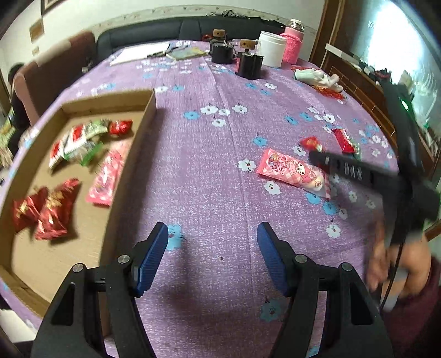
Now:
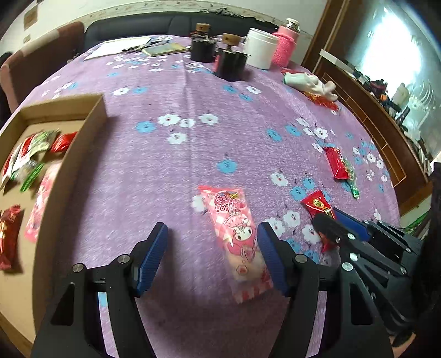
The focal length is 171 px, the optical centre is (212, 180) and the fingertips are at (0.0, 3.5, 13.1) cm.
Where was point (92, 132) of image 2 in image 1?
[149, 119]
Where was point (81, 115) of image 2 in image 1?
[131, 107]
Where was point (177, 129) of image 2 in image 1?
[217, 116]
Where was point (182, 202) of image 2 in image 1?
[231, 165]
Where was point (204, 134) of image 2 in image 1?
[239, 120]
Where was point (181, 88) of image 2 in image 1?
[213, 86]
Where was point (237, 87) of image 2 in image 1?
[257, 84]
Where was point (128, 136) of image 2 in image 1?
[179, 122]
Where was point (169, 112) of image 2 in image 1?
[208, 104]
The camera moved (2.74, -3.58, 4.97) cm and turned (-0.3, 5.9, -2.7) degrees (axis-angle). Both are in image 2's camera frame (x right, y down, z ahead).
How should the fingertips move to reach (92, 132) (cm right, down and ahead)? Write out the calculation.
Match in image 1: (149, 119)
Lens distortion: too large to triangulate
Estimated depth ≈ 14.3 cm
Right of the camera ≈ -12.7 cm
Down from the camera ≈ -5.1 cm
Offset = (right, down, depth) − fingertips = (-12.7, -5.1, 14.3) − (0.0, 3.5, 13.1) = (-12.7, -8.6, 1.2) cm
Between the fingers? no
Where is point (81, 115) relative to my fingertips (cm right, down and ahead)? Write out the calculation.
Match in image 1: (131, 107)
Lens distortion: too large to triangulate
Estimated depth ≈ 16.0 cm
Right of the camera ≈ -17.0 cm
Down from the camera ≈ -8.5 cm
Offset = (right, down, depth) − fingertips = (-17.0, -8.5, 16.0) − (0.0, 3.5, 13.1) = (-17.0, -12.0, 2.9) cm
Between the fingers? no
